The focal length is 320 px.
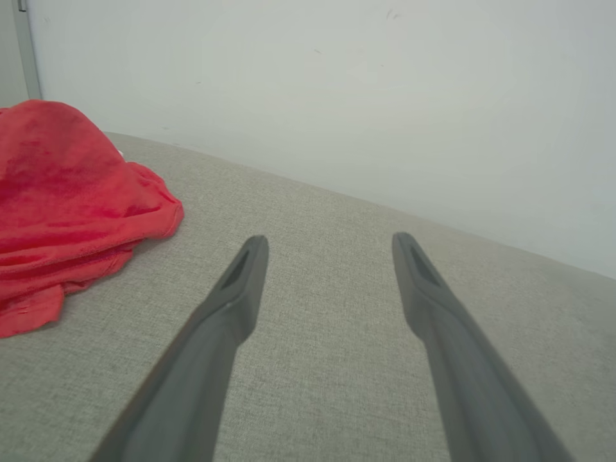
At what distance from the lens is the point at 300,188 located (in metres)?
0.47

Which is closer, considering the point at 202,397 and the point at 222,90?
the point at 202,397

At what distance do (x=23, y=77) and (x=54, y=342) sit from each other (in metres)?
0.72

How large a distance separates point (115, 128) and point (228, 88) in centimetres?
28.8

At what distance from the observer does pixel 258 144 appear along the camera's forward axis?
0.68m

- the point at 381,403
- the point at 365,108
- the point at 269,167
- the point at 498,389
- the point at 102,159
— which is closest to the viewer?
the point at 498,389

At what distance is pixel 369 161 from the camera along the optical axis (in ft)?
2.13

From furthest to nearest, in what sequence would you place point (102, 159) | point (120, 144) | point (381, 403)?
point (120, 144), point (102, 159), point (381, 403)

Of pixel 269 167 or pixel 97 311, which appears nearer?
pixel 97 311

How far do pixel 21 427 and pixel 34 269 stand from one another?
9.3cm

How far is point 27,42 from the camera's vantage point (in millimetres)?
639

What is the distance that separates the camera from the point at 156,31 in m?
0.60

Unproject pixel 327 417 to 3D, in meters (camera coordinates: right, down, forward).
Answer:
(0.013, 0.121, 0.205)

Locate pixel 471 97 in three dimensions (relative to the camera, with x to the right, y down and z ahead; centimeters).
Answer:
(30.5, -25.0, 54.2)

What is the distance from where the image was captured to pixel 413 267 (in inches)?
3.36

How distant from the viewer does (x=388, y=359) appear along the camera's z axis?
0.808ft

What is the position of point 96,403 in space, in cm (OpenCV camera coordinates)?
(-12.0, 9.8, 19.0)

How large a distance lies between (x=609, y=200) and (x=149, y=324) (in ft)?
2.79

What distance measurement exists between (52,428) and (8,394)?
35 mm

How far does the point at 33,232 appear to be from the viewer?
23.2cm

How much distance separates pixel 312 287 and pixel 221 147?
0.51m

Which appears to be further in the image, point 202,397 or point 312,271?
point 312,271

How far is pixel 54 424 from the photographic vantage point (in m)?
0.18
